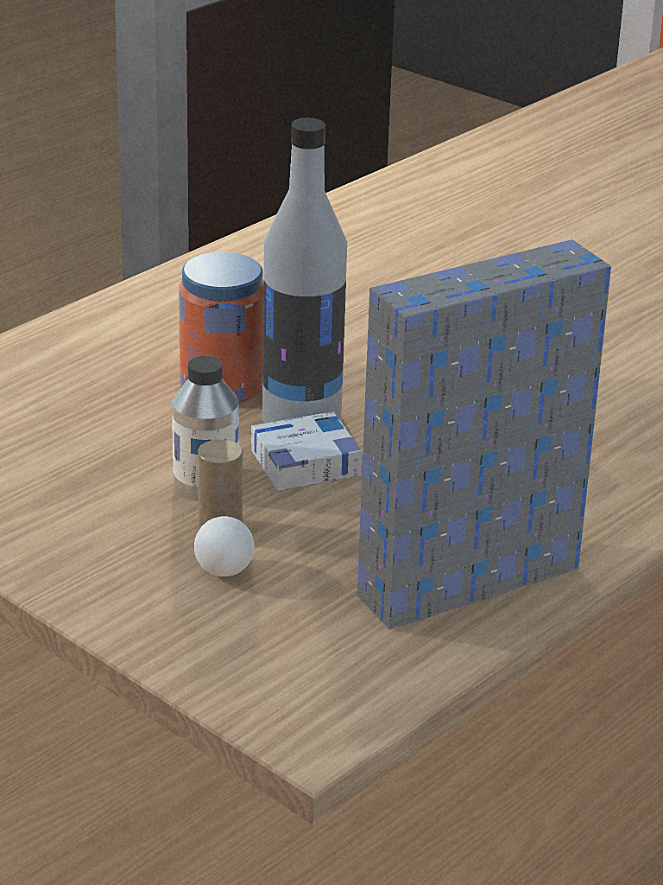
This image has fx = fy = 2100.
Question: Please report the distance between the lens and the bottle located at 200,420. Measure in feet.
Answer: 6

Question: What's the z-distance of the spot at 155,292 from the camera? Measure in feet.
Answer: 7

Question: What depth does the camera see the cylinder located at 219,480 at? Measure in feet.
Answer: 6

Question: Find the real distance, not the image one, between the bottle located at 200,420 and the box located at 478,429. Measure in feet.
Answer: 1

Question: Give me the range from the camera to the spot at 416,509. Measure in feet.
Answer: 5

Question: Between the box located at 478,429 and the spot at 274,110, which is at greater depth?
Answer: spot at 274,110

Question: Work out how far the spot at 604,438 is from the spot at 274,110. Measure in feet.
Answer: 4

